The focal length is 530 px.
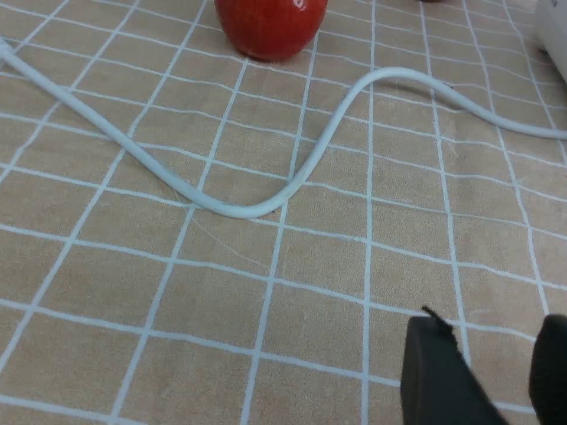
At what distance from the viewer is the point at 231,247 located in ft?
0.833

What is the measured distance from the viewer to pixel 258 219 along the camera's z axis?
27.2 centimetres

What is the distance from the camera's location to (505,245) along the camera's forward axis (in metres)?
0.304

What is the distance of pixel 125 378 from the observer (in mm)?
197

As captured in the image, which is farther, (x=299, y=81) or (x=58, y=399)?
(x=299, y=81)

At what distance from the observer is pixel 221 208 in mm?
266

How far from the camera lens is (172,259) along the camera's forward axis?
0.792 ft

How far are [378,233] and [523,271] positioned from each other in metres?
0.083

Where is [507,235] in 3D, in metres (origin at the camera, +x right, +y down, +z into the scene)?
(0.130, 0.014, 0.311)

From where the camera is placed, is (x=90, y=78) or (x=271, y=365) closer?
(x=271, y=365)

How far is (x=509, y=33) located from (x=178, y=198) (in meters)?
0.430

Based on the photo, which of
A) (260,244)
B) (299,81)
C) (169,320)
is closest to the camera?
(169,320)

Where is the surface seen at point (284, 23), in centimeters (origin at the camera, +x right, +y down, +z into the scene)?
(0.1, -12.5, 35.3)

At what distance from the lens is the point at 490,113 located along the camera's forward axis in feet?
1.295

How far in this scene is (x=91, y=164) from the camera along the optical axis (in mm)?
272

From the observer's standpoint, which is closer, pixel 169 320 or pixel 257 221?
pixel 169 320

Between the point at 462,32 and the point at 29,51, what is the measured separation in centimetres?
38.2

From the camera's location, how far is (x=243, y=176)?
0.293 m

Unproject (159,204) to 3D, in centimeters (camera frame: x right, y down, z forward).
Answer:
(-6.1, -0.4, 26.3)

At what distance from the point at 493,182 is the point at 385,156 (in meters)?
0.074

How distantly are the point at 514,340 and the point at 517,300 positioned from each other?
0.091 ft

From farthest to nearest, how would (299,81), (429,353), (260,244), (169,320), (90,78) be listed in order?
(299,81), (90,78), (260,244), (169,320), (429,353)

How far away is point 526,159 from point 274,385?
264 mm
